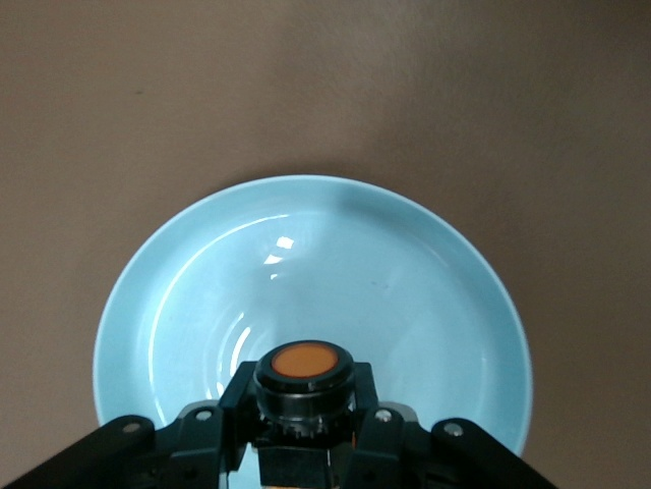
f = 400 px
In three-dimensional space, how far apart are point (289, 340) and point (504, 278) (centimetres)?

10.1

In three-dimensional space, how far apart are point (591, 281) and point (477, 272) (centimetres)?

5.9

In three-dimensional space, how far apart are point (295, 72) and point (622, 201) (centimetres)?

15.3

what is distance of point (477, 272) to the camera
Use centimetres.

16.4

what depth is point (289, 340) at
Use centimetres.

17.6

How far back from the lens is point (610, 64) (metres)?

0.163

